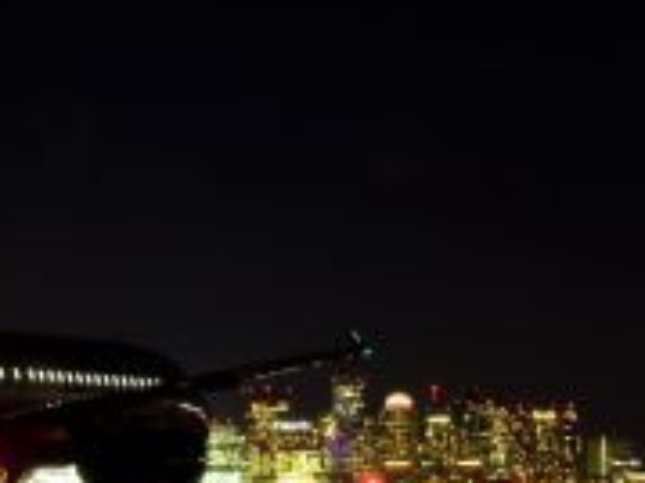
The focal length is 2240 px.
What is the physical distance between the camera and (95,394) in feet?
162

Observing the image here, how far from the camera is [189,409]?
49.5 m

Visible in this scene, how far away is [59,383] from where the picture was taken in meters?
48.9

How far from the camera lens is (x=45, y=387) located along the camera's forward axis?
4810cm

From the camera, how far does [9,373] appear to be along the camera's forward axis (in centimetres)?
4657

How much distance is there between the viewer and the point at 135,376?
53851 millimetres
